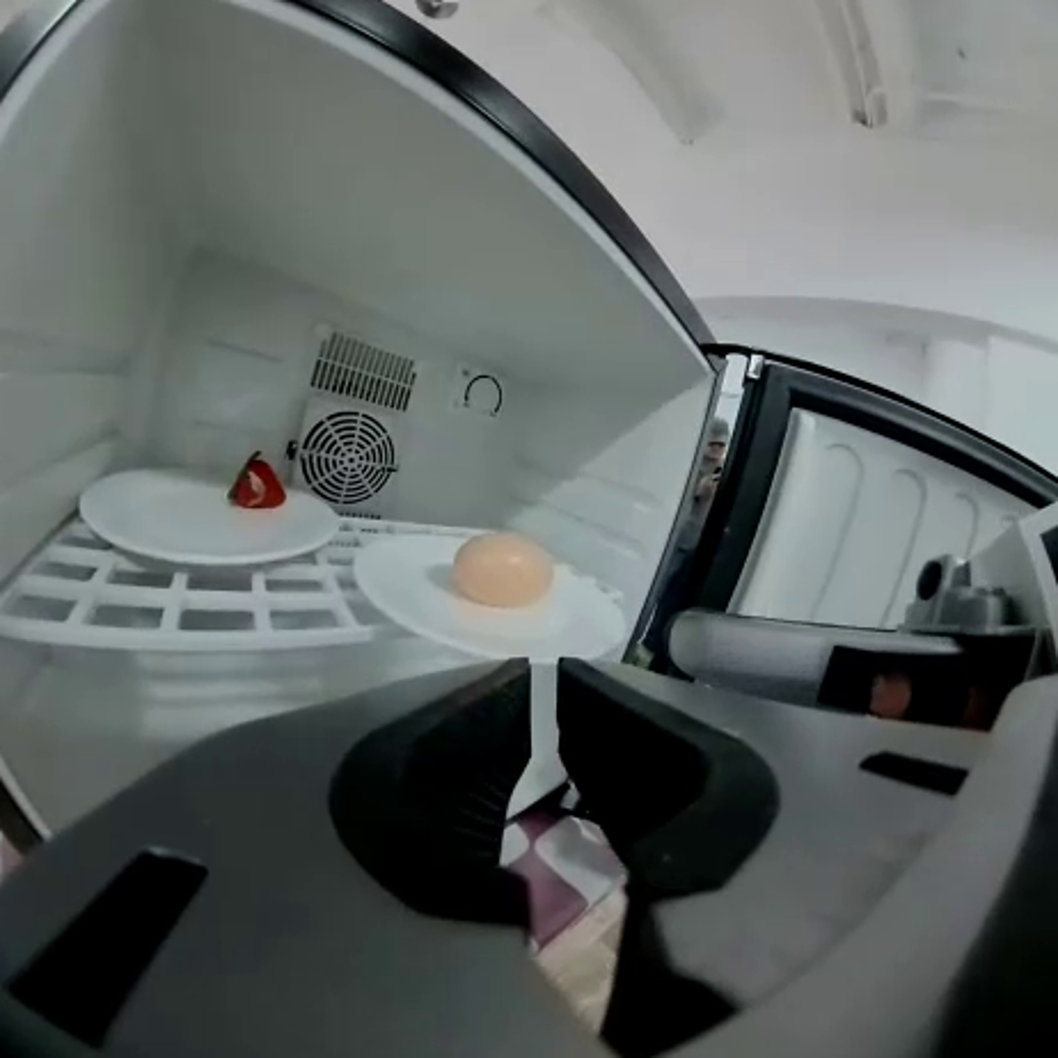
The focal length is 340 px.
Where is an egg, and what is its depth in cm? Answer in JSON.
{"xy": [500, 573], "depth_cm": 16.6}
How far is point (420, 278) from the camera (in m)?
0.194
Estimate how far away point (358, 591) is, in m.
0.157
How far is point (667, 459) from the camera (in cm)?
26.7
